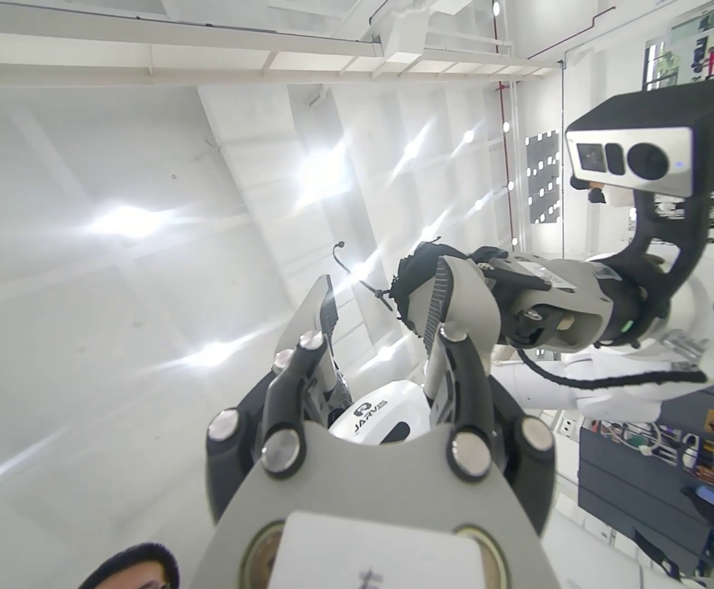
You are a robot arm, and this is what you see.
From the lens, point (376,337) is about 4.27 metres away.
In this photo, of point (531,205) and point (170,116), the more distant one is point (531,205).
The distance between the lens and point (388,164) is 3.76 metres.
